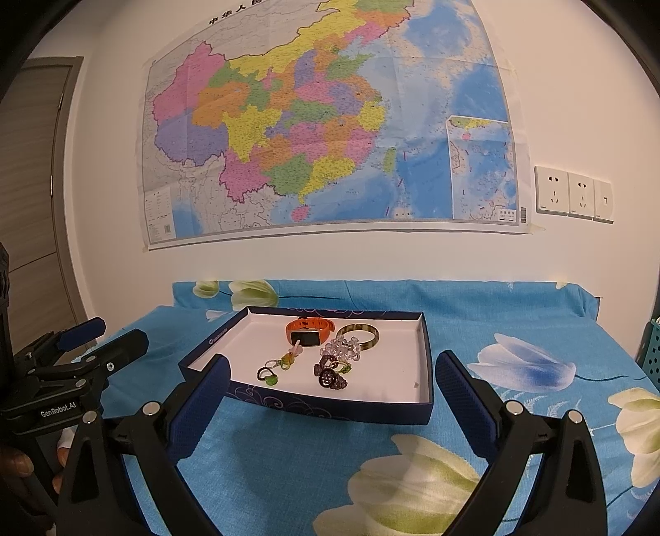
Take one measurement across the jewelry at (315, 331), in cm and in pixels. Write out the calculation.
True size ≈ 6.8 cm
Edges: (286, 331), (333, 331)
Apparent size = 333 - 286 = 47 px
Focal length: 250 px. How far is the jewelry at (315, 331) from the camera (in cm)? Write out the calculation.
Depth = focal length × true size / apparent size = 250 × 6.8 / 47 = 36.2 cm
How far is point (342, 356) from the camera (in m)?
0.312
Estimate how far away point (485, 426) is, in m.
0.060
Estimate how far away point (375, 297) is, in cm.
44.6
